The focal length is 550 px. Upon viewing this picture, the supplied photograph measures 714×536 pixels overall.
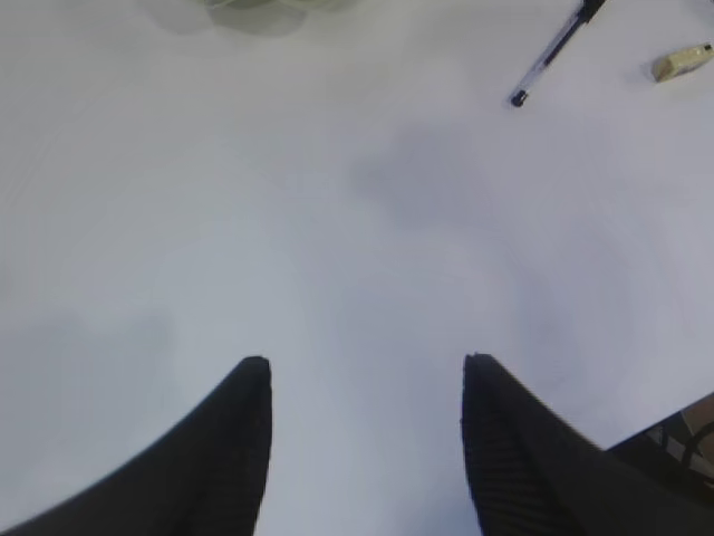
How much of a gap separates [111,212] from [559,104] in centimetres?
31.4

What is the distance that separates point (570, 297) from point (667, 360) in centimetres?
7.1

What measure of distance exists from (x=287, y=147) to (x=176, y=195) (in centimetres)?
8.0

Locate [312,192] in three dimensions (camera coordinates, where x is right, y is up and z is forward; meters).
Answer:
(-0.031, 0.038, 0.370)

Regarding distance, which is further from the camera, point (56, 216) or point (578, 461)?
point (56, 216)

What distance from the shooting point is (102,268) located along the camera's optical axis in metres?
0.36

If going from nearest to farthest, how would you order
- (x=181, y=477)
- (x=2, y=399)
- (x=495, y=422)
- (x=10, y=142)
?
(x=181, y=477) < (x=495, y=422) < (x=2, y=399) < (x=10, y=142)

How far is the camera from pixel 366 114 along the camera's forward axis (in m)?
0.38

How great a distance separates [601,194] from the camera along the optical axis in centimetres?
37.3

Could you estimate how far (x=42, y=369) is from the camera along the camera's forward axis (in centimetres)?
34.5

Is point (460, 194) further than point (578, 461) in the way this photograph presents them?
Yes

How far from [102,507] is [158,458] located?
0.041 feet

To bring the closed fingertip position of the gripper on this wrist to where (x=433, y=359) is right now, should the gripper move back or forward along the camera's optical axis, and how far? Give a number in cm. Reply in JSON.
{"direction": "forward", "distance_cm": 23.0}

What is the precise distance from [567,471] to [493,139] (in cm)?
32.9

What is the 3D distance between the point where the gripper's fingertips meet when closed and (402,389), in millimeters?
234

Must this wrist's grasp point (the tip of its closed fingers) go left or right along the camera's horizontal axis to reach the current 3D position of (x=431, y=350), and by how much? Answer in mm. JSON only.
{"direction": "right", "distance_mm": 44}

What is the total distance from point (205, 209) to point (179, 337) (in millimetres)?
85

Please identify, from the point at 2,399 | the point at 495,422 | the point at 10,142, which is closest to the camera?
the point at 495,422

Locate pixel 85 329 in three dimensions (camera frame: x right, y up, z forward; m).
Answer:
(-0.173, -0.051, 0.350)

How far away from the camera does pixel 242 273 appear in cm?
35.9

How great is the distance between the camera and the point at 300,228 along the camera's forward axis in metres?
0.36

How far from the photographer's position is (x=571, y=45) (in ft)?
1.30

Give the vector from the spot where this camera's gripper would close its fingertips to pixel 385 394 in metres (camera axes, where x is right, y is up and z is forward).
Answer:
(0.015, -0.060, 0.225)

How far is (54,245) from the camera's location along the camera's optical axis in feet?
1.18

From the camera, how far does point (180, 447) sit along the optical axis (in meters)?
0.08

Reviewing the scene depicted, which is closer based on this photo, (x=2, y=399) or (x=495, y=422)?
(x=495, y=422)

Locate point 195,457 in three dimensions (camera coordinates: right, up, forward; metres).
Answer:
(-0.023, -0.030, 0.080)
